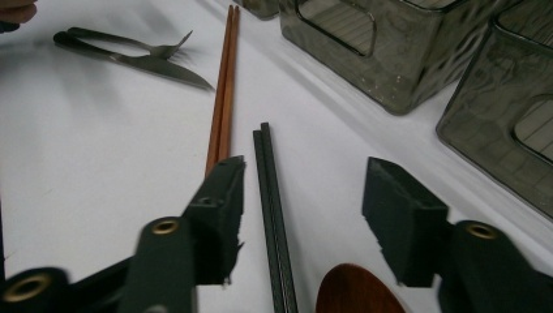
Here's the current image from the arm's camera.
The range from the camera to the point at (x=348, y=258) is 14.9 centimeters.
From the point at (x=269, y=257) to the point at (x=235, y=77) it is 16.0 centimeters.
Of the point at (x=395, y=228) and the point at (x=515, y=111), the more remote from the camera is the point at (x=515, y=111).
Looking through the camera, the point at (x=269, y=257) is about 15.0 centimeters away.
